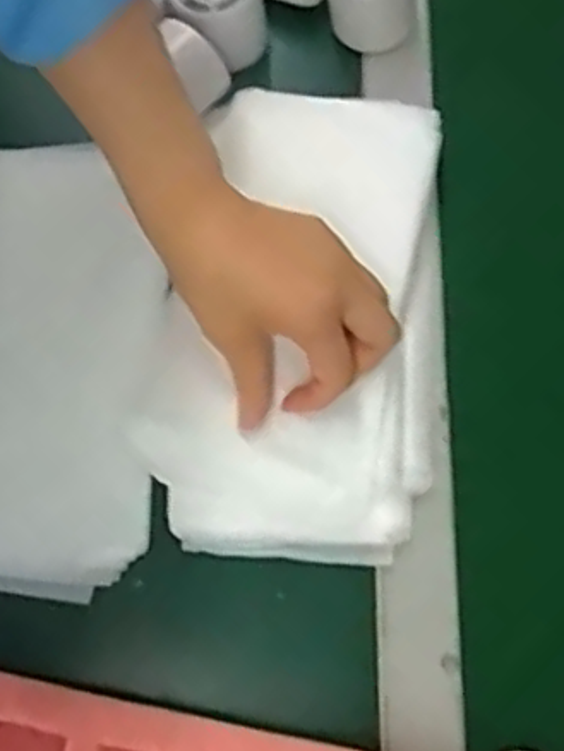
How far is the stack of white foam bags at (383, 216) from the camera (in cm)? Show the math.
Opposite edges: (302, 95), (272, 557)
Physical size ~ 25.9 cm
Apparent size = sqrt((302 - 272)**2 + (557 - 95)**2) = 463 px
Focal length ~ 970 px
Depth = focal length * physical size / apparent size = 970 * 25.9 / 463 = 54.3 cm
